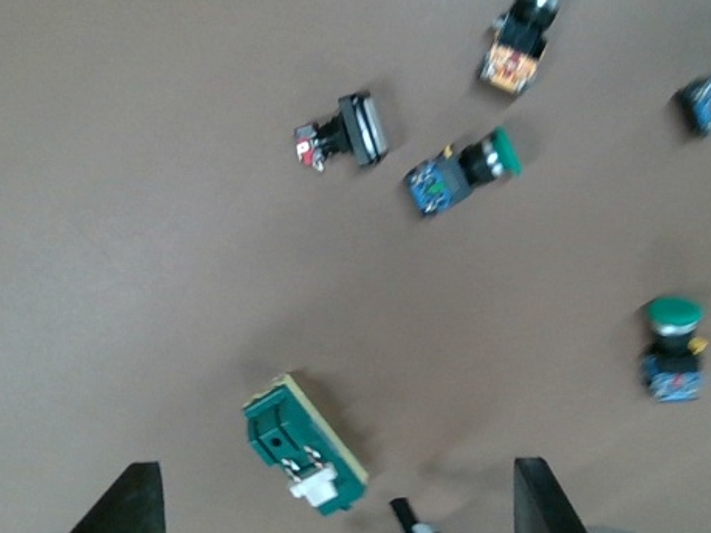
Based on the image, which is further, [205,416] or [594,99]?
[205,416]

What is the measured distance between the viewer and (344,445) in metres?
0.528

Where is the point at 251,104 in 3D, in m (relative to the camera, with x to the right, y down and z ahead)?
(-0.077, -0.121, 0.448)

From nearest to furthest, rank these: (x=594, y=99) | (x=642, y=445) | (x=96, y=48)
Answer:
(x=594, y=99) < (x=96, y=48) < (x=642, y=445)

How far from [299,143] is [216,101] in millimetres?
74

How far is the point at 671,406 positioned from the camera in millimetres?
485

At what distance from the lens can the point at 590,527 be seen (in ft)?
1.734

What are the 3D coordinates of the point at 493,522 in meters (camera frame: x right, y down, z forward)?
(0.124, 0.230, 0.537)

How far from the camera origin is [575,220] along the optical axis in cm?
44.7

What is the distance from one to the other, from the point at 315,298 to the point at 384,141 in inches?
5.48

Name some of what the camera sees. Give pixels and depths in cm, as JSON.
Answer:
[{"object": "load switch", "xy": [302, 443], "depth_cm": 48.1}]

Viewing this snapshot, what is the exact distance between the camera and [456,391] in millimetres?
501

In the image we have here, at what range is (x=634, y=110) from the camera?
0.419 metres

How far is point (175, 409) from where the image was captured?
53.5 centimetres

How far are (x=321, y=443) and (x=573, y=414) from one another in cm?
21.1

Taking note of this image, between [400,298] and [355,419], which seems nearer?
[400,298]

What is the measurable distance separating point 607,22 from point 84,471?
580mm

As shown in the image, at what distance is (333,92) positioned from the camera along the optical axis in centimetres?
43.8
